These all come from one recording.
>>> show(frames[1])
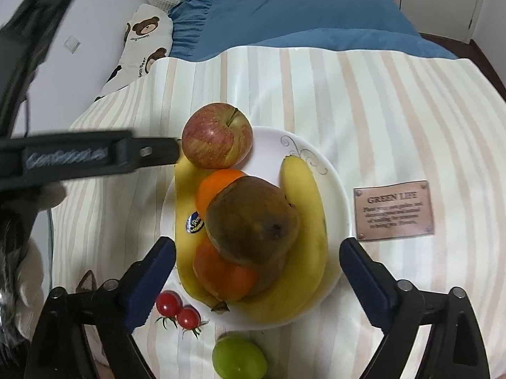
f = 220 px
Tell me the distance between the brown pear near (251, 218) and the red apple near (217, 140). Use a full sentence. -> The 3D distance between the brown pear near (251, 218) and the red apple near (217, 140) comes to 80 millimetres.
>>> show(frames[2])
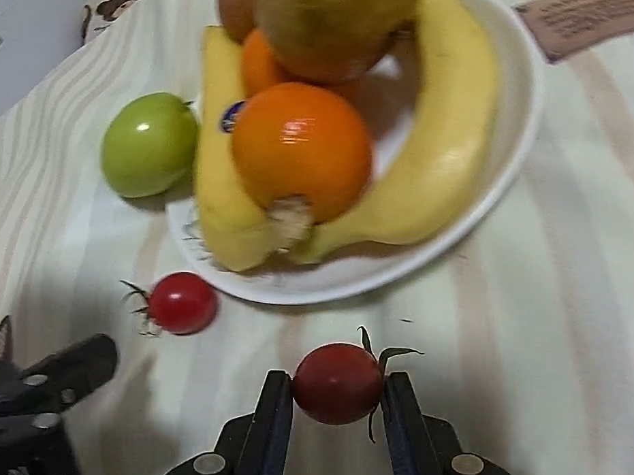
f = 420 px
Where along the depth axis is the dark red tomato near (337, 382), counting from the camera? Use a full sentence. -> The dark red tomato near (337, 382) sits 111 millimetres from the camera.
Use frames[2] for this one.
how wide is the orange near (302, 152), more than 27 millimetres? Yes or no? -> yes
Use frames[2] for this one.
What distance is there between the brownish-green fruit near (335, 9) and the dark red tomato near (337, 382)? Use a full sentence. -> The distance of the brownish-green fruit near (335, 9) from the dark red tomato near (337, 382) is about 113 millimetres.
